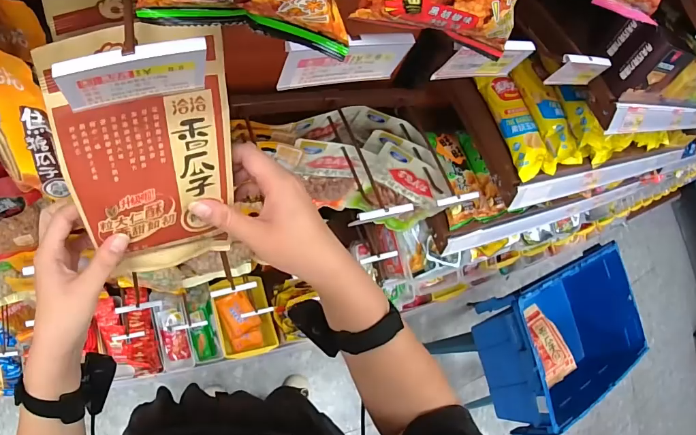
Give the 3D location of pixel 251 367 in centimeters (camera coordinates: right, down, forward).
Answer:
(-32.4, 53.4, 137.9)

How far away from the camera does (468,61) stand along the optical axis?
0.929 ft

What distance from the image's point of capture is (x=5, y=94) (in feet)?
0.760

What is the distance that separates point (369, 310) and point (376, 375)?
0.258 ft

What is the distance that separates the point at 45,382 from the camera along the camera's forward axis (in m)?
0.276

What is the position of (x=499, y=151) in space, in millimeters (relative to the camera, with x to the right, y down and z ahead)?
(227, -94, 584)

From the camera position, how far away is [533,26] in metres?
0.376

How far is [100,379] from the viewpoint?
0.349 m

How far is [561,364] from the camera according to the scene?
0.998 metres

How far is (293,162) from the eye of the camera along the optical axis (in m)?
0.596

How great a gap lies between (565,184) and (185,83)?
0.614 metres

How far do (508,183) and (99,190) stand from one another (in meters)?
0.516

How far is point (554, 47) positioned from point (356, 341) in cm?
35.0

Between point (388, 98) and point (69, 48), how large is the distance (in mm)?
528

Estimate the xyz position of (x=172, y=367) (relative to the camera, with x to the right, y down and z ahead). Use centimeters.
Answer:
(-51.3, 46.1, 112.1)

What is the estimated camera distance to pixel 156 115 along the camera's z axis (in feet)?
0.864

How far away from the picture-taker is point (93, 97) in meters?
0.191

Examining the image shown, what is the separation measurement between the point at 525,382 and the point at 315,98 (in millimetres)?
899
